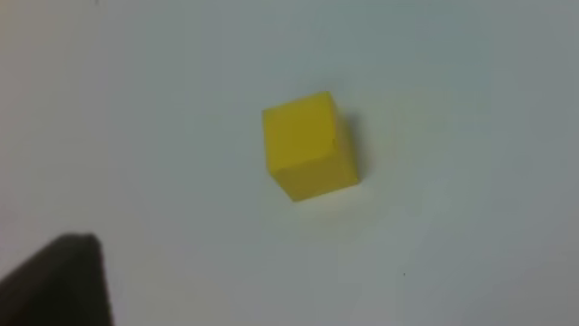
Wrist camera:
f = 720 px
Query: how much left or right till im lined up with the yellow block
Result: left 1.8 centimetres
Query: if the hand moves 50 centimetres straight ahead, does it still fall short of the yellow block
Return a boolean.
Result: false
